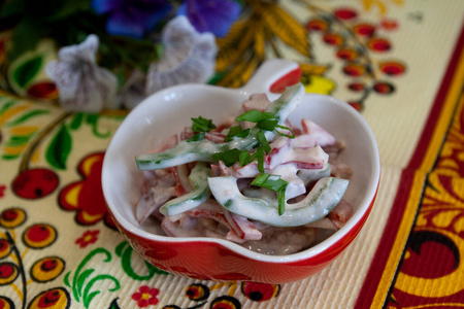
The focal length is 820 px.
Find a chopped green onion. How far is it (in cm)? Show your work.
Location: (273, 186)
Edges: (261, 173), (285, 210)
Span in the image = √((285 - 261)² + (210 - 173)²) = 44 px
Real span ≈ 1.9 cm
Distance from the camera = focal length × real span / span in the image = 820 × 1.9 / 44 = 35.4 cm
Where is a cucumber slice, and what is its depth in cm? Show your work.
Location: (211, 147)
Edges: (143, 170), (300, 102)
Span in the image = √((300 - 143)² + (170 - 102)²) = 171 px
Real span ≈ 7.9 cm
Distance from the camera = focal length × real span / span in the image = 820 × 7.9 / 171 = 37.9 cm
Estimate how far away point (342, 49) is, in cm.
54.2
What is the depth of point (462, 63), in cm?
52.1
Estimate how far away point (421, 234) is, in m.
0.409
